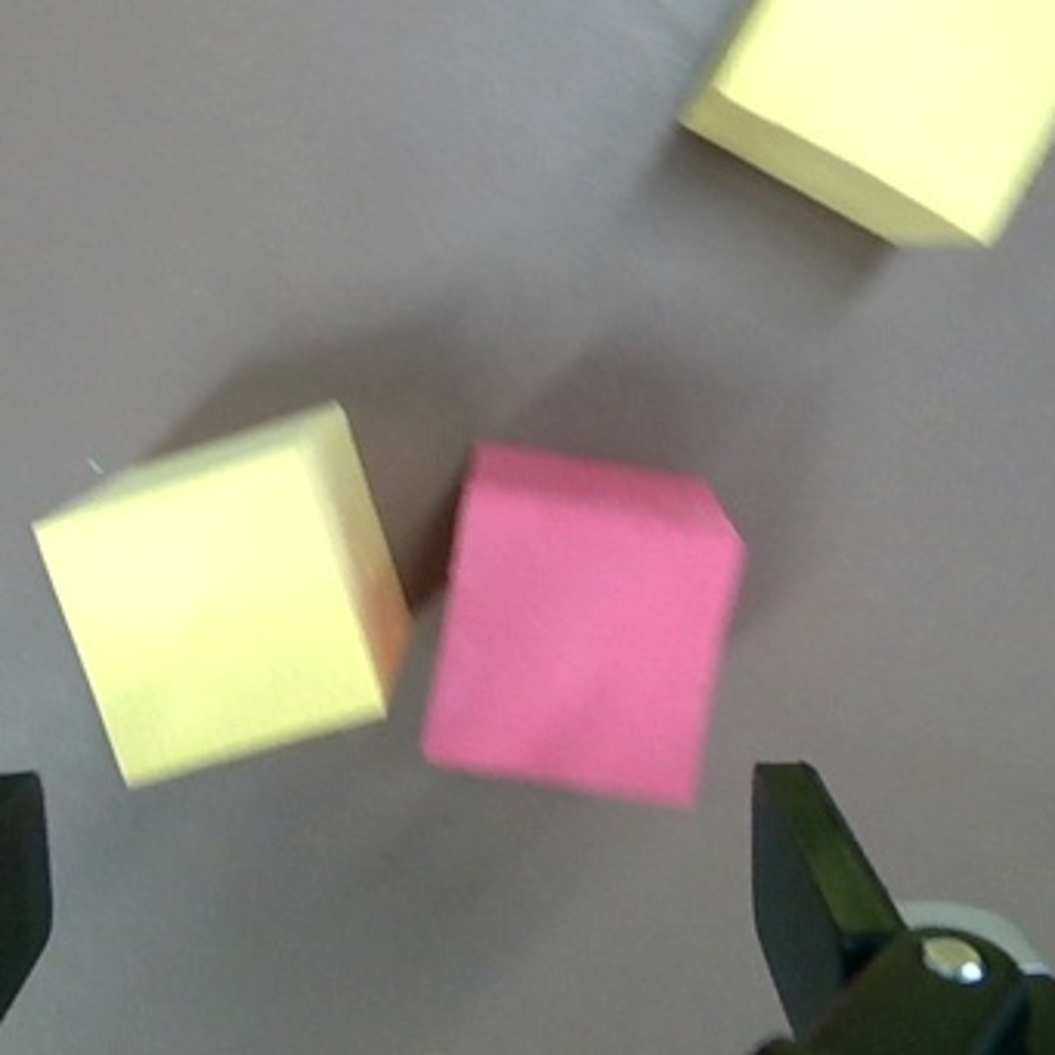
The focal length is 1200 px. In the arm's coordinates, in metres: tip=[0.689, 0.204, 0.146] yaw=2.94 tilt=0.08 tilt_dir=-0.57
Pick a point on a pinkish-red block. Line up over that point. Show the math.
Pinkish-red block: at (592, 580)
Where the gripper would land: (458, 591)
Error right in the picture ≈ 0.028 m
Error up in the picture ≈ 0.003 m
Picture right, in the arm's axes = (cos(yaw), sin(yaw)) = (cos(2.94), sin(2.94)) = (-0.980, 0.200)
Picture up, in the arm's axes = (-sin(yaw), cos(yaw)) = (-0.200, -0.980)
Move = error right × picture right + error up × picture up = 0.028 × (-0.980, 0.200) + 0.003 × (-0.200, -0.980) = (-0.028, 0.003) m
Target = tip + move = (0.689, 0.204) + (-0.028, 0.003) = (0.661, 0.207) m
Length of the move = √((-0.028)² + 0.003²) = 0.028 m
Lined up already (within 0.02 m)? 0.028 ≥ 0.02, so no
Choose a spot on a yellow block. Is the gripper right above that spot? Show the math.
Yellow block: at (917, 51)
Where the gripper would land: (458, 591)
Error right in the picture ≈ 0.094 m
Error up in the picture ≈ 0.111 m
Picture right, in the arm's axes = (cos(yaw), sin(yaw)) = (cos(2.94), sin(2.94)) = (-0.980, 0.200)
Picture up, in the arm's axes = (-sin(yaw), cos(yaw)) = (-0.200, -0.980)
Move = error right × picture right + error up × picture up = 0.094 × (-0.980, 0.200) + 0.111 × (-0.200, -0.980) = (-0.114, -0.090) m
Target = tip + move = (0.689, 0.204) + (-0.114, -0.090) = (0.575, 0.114) m
Length of the move = √((-0.114)² + (-0.090)²) = 0.145 m
Lined up (within 0.02 m)? 0.145 ≥ 0.02, so no
